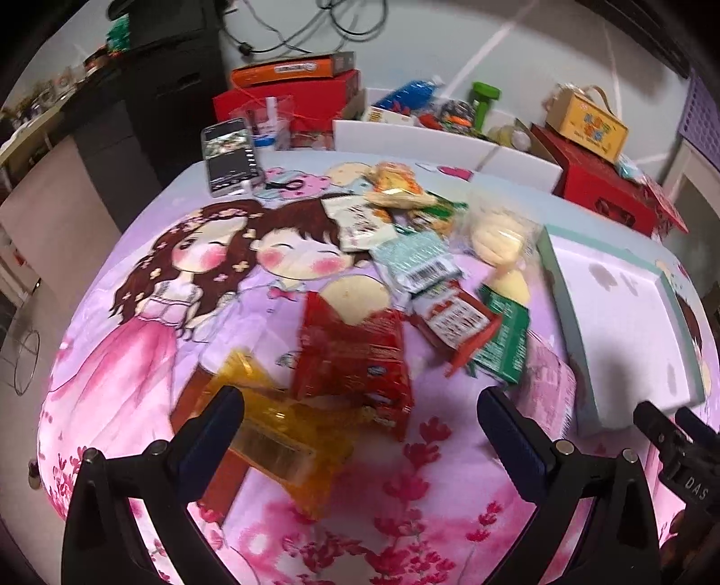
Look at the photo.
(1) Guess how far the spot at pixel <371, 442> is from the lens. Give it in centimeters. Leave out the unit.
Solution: 16.8
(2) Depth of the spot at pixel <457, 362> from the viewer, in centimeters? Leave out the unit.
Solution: 15.6
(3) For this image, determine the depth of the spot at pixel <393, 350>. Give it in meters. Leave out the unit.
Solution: 0.178
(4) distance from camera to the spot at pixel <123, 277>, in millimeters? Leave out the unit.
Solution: 238
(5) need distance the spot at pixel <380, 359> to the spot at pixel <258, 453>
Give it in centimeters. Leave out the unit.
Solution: 9.1
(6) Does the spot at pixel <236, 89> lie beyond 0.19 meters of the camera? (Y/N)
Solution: Y
